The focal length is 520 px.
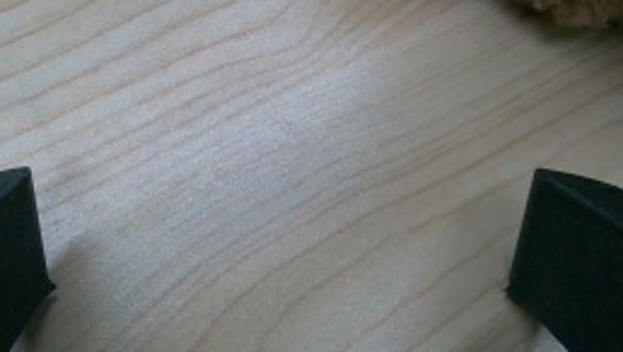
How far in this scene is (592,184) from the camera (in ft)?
0.273

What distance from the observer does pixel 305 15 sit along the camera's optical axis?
0.124 m

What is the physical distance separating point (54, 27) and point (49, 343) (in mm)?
71

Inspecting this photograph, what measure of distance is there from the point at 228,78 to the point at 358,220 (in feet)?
0.137

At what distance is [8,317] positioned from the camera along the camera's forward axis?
0.069m

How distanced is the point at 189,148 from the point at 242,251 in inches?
0.97

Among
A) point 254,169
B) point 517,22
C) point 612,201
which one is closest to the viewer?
point 612,201

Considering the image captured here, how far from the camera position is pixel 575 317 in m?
0.078

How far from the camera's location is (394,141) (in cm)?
11.1

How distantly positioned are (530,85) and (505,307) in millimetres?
51

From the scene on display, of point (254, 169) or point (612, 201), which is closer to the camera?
point (612, 201)

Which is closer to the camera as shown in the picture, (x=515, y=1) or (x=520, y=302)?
(x=520, y=302)

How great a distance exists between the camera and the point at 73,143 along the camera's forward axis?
10.2 cm

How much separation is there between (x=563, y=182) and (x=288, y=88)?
0.056 metres

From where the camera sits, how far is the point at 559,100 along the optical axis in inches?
4.75

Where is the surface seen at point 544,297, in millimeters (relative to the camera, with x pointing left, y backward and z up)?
(-35, -84, -19)

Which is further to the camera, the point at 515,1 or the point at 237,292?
the point at 515,1

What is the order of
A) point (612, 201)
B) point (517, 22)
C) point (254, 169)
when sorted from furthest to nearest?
point (517, 22), point (254, 169), point (612, 201)

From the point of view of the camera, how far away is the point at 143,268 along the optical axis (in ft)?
0.304

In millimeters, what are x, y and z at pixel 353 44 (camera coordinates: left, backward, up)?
(-9, -121, 29)

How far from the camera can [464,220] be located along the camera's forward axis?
0.344ft

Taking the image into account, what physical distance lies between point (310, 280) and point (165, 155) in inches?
1.51

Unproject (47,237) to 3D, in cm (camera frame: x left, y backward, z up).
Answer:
(5.0, -9.3, -1.2)
